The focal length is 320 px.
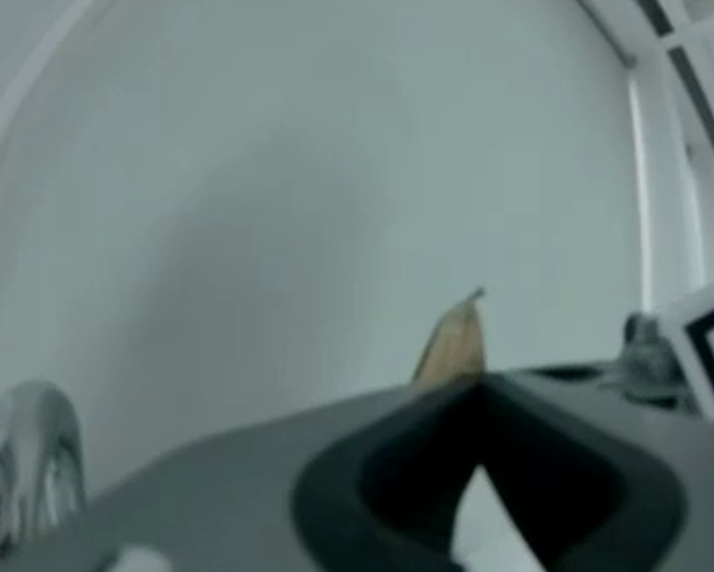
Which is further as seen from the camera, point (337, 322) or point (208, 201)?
point (337, 322)

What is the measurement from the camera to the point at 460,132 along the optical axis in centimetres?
51.5

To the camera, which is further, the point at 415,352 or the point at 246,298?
the point at 415,352

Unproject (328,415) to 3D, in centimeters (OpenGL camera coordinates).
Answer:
(-0.8, -3.5, -9.1)

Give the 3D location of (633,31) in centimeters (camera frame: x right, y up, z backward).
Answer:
(115.6, 112.3, -79.6)

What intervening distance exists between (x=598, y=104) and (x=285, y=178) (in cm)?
106.6

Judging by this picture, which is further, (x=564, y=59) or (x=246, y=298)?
(x=564, y=59)

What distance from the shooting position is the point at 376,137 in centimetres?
45.0

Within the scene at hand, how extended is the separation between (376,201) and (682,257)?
1.088 m

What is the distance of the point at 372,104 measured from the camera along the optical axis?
44.5 centimetres

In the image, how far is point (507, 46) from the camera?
1.908ft

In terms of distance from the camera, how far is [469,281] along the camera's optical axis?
514 mm

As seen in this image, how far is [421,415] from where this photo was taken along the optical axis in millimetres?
89

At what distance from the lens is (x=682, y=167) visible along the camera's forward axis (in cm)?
77.3

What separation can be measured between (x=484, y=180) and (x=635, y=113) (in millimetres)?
1138

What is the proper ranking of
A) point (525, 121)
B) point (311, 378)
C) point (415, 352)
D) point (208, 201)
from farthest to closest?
point (525, 121), point (415, 352), point (311, 378), point (208, 201)

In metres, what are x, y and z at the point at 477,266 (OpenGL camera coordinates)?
(0.200, 0.029, -0.524)

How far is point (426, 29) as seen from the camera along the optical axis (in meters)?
0.485

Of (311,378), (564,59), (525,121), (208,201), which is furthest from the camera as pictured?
(564,59)

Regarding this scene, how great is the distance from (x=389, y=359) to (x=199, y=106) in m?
0.395

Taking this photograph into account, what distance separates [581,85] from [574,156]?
327 mm

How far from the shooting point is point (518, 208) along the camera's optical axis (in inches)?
22.48

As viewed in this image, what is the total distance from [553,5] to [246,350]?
1280 mm
